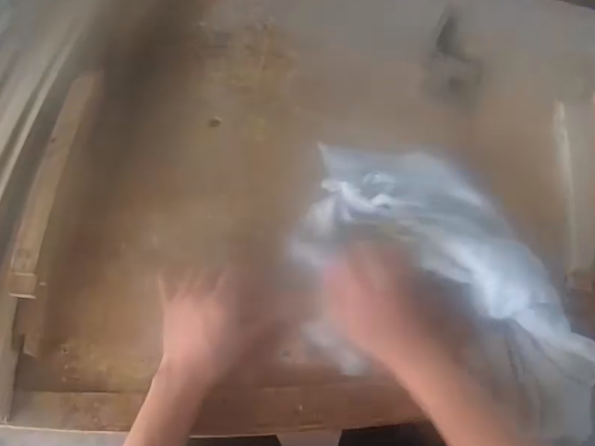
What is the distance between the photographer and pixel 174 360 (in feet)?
1.367

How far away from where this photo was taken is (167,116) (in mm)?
617

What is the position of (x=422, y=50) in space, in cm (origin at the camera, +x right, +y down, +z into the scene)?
(19.6, -27.8, 68.5)

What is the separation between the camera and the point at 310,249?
484mm

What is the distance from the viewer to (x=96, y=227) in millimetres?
536

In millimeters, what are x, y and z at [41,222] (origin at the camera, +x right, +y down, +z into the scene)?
(-283, -6, 458)

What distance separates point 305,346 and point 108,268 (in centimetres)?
24.5

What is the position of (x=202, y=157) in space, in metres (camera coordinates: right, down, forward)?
(-0.120, -0.084, 0.582)

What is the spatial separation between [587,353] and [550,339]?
0.051 meters

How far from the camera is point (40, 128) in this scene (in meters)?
0.522

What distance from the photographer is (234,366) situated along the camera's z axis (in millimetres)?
450

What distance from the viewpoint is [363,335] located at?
1.415 feet

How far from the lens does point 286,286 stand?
0.479m

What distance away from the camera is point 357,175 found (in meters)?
0.542
